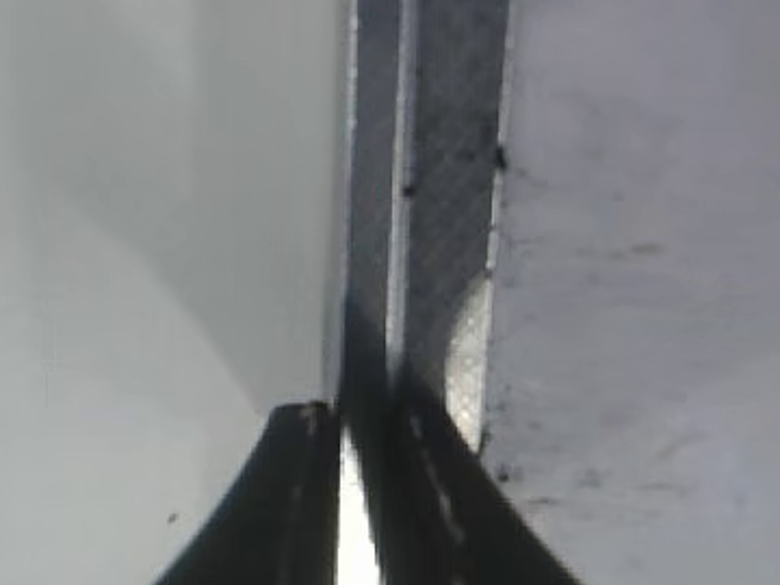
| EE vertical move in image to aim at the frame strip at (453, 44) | up |
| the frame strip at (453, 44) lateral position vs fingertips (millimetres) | 8 right |
